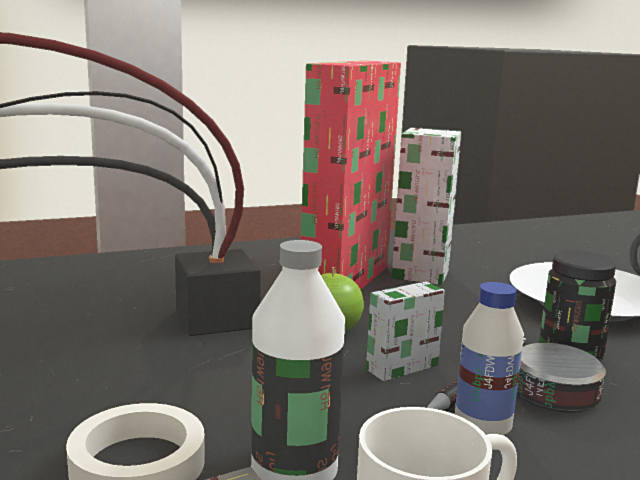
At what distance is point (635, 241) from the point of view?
97.4cm

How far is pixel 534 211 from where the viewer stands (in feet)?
7.312

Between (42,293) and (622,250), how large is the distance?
0.902 m

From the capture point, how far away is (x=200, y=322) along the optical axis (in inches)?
30.77

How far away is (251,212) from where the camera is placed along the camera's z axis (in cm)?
511.7

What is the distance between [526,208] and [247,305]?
160.4cm

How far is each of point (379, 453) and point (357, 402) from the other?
0.172 meters

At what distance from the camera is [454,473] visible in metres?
0.485

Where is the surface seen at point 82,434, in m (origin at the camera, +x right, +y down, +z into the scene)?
(-0.184, 0.151, 0.544)

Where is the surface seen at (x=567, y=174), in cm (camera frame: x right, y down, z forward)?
(78.8, -20.8, 223.9)

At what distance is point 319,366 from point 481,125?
5.850 feet

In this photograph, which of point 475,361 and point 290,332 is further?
point 475,361

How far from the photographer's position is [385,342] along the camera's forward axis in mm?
685

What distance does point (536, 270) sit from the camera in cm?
99.1

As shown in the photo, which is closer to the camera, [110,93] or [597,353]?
[110,93]

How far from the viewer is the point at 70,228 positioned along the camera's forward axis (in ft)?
14.913

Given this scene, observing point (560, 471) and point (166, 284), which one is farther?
point (166, 284)
